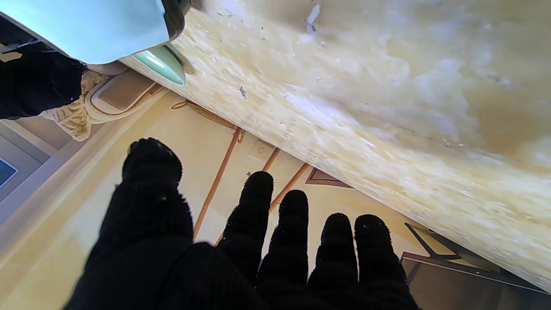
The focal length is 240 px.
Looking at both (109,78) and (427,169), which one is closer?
(427,169)

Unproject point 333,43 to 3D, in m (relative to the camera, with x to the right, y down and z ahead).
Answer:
(0.030, -0.056, 0.115)

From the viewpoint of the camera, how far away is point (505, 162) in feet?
0.413

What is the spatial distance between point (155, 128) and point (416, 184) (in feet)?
1.755

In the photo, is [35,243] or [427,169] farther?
[35,243]

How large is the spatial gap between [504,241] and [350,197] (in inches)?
9.09

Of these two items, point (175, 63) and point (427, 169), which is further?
point (175, 63)

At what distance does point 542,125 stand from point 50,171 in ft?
2.284

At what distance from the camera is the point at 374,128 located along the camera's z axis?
6.83 inches

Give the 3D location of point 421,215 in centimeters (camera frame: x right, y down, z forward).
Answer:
(22.2, 8.4, 34.9)

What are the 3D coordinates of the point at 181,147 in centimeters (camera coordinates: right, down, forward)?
(-21.0, -2.7, 54.1)

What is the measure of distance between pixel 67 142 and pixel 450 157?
2.213ft

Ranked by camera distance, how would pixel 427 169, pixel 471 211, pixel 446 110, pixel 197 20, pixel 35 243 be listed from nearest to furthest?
pixel 446 110 → pixel 197 20 → pixel 427 169 → pixel 471 211 → pixel 35 243

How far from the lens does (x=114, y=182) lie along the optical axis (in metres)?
0.496

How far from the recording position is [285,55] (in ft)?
0.487

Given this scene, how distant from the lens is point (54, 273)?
0.424 metres

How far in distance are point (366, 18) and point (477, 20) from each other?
0.117ft

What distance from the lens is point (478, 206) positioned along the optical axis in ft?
0.666

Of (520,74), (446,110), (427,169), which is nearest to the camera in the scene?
(520,74)

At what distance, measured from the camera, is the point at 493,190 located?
0.531 ft

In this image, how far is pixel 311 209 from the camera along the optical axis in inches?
18.32

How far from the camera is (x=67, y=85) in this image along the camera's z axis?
20.4cm

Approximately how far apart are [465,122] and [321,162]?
269 mm
